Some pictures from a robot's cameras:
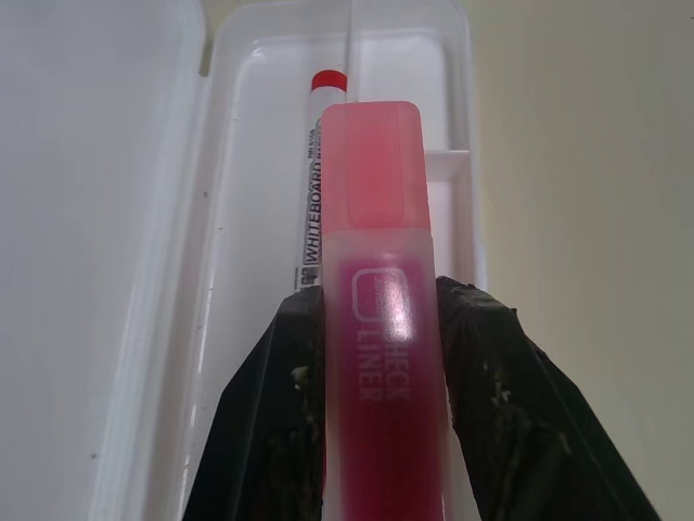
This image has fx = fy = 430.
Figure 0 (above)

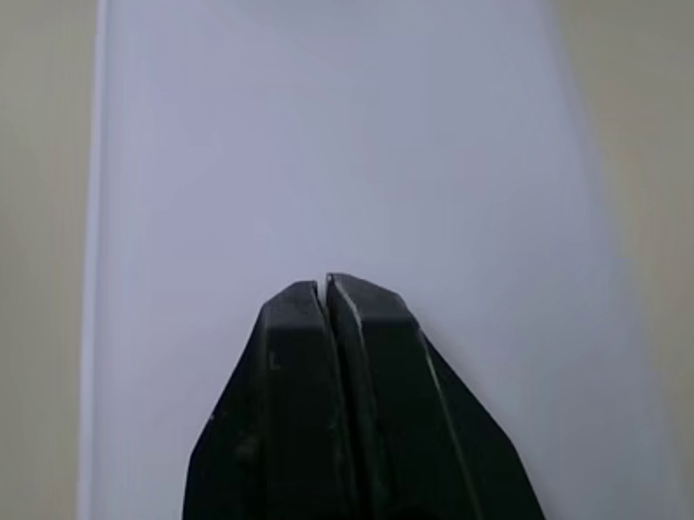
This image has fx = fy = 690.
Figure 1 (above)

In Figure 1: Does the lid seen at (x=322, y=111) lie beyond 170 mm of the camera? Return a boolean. false
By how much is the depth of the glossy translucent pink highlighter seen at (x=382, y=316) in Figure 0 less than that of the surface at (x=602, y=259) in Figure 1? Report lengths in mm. 26 mm
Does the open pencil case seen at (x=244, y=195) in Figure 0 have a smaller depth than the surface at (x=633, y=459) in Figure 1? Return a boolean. false
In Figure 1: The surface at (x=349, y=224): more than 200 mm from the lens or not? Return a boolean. false
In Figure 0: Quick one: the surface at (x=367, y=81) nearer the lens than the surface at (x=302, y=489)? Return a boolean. false
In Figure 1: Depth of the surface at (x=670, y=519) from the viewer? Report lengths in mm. around 92 mm
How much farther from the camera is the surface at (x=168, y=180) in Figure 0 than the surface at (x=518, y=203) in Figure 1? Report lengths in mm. 25 mm
